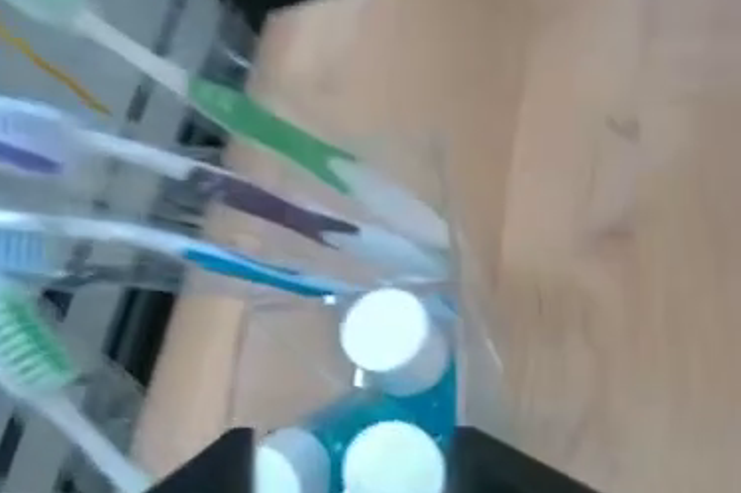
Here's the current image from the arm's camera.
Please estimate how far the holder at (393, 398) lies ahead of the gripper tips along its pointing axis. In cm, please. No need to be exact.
about 5cm
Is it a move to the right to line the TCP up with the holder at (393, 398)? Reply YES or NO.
YES
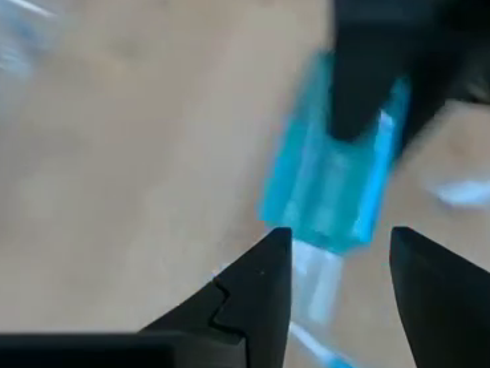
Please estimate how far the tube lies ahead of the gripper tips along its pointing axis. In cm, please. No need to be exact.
about 2cm
